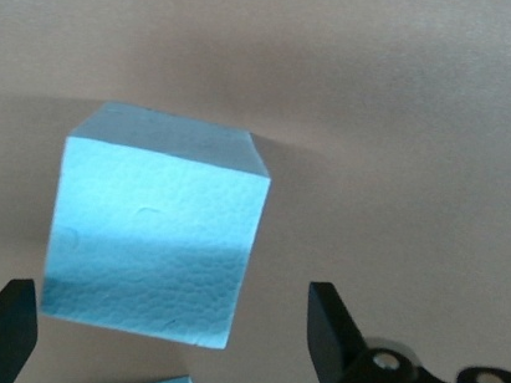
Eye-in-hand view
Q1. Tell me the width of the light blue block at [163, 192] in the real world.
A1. 6.0 cm

